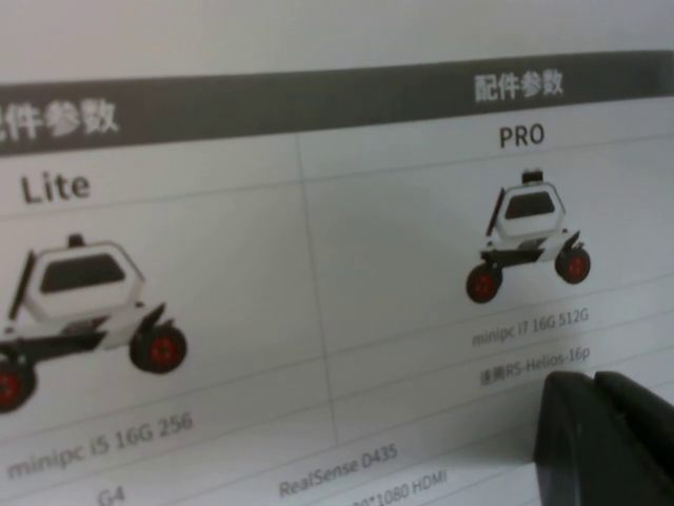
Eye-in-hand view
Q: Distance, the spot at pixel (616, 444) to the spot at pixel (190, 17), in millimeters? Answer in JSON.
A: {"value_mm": 87}
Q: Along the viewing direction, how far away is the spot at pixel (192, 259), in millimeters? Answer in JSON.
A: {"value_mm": 99}
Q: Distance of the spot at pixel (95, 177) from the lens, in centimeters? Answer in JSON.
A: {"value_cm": 9.3}
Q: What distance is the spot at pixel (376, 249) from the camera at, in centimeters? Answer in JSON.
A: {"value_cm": 10.7}
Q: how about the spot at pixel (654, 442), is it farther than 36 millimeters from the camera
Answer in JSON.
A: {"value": true}
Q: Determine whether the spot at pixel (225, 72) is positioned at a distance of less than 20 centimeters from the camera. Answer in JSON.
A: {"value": true}
